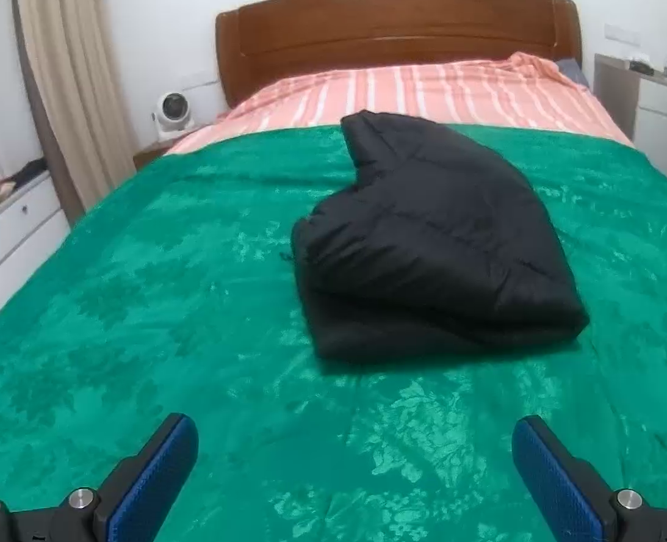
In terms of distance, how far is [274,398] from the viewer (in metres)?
0.340

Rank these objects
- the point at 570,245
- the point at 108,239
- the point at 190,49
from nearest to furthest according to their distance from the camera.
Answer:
the point at 570,245, the point at 108,239, the point at 190,49

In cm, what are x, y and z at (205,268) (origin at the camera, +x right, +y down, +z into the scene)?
(-20.2, -0.6, 57.2)

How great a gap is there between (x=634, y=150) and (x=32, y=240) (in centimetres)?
282.0

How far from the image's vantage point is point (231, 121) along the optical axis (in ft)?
5.301

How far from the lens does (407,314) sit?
33.3 cm

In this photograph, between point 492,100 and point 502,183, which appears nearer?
point 502,183

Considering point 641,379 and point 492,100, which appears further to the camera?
point 492,100

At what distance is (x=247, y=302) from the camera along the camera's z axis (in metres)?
0.484

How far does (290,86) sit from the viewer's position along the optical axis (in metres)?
1.740

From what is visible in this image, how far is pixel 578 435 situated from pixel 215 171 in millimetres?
964

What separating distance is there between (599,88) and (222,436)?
2.321m

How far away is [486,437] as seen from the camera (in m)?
0.263

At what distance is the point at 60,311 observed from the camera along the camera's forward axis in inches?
21.81

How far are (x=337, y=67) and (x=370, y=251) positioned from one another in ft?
5.881

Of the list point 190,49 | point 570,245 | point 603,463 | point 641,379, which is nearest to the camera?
point 603,463

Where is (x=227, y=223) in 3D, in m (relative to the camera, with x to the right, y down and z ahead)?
(-0.199, -0.093, 0.692)

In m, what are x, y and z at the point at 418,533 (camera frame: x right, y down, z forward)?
(0.058, 0.181, 0.211)

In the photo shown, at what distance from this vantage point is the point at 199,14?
68.93 inches

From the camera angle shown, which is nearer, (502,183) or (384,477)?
(384,477)

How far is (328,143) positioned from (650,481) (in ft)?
3.355

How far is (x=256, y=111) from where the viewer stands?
1.646 meters

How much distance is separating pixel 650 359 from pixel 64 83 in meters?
2.607
